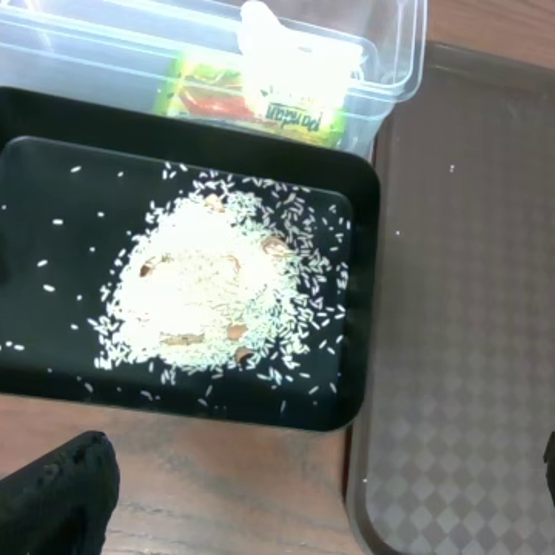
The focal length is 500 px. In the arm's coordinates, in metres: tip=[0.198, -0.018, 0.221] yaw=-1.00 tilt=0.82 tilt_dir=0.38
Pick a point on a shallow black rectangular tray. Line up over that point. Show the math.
Shallow black rectangular tray: pixel (25, 136)
Going straight down, the gripper lands at: (250, 458)
Offset right in the image ≈ -0.168 m
Offset up in the image ≈ 0.208 m
Image right, in the arm's axes = (cos(yaw), sin(yaw)) = (cos(-1.00), sin(-1.00)) = (0.540, -0.841)
Image up, in the arm's axes = (-sin(yaw), cos(yaw)) = (0.841, 0.540)
Move = offset right · image right + offset up · image up = -0.168 · (0.540, -0.841) + 0.208 · (0.841, 0.540) = (0.084, 0.254) m
Goal = tip + move = (0.198, -0.018) + (0.084, 0.254) = (0.282, 0.236) m
Length of the move = √(0.084² + 0.254²) = 0.268 m
Already lined up (within 0.02 m)? 0.268 ≥ 0.02, so no
